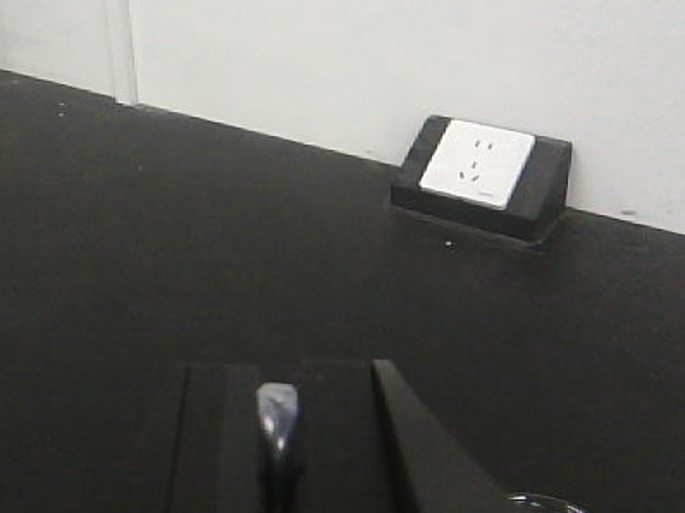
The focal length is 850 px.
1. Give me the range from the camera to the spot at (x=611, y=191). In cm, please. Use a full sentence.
The depth of the spot at (x=611, y=191) is 82.4 centimeters.
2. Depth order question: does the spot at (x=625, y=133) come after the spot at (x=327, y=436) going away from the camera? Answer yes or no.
Yes
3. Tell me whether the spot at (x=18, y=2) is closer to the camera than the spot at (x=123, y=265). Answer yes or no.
No
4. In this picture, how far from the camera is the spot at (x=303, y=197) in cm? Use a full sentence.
Looking through the camera, the spot at (x=303, y=197) is about 86.4 centimeters away.
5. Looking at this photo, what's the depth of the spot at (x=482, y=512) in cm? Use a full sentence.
The camera sees the spot at (x=482, y=512) at a depth of 8.5 centimeters.
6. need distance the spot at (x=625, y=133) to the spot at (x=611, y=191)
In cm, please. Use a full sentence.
distance from the spot at (x=625, y=133) to the spot at (x=611, y=191) is roughly 6.1 centimeters
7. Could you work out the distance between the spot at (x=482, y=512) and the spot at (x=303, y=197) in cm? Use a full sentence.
From the spot at (x=482, y=512) to the spot at (x=303, y=197) it is 78.5 centimeters.
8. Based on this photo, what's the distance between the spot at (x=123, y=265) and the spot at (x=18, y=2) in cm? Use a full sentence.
The actual distance between the spot at (x=123, y=265) and the spot at (x=18, y=2) is close to 59.0 centimeters.
